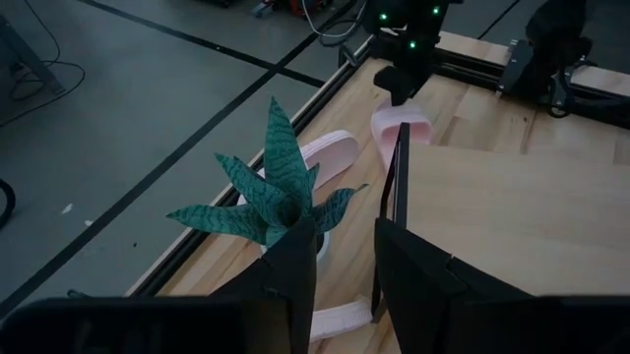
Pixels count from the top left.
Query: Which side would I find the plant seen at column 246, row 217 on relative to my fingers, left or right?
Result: Left
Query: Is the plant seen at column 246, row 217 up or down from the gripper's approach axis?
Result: Down
